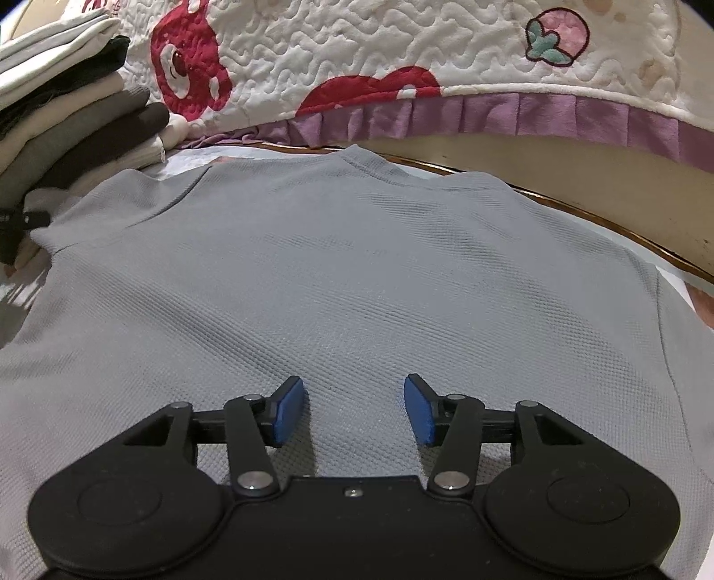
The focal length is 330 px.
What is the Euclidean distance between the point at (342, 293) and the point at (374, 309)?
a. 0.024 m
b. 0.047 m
a.
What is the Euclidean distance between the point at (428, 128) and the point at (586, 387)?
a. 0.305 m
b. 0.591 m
a.
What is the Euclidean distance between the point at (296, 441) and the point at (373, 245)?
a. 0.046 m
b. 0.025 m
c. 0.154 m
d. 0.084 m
c.
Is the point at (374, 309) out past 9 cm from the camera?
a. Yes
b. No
a.
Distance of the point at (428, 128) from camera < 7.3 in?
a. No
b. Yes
a.
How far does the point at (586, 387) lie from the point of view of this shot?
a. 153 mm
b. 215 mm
a.
